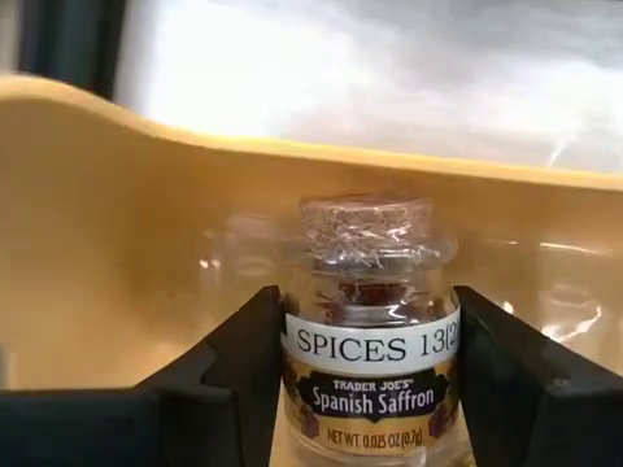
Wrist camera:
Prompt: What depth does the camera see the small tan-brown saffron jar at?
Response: 77 mm

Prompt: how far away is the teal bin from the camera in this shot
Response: I can't see the teal bin here.

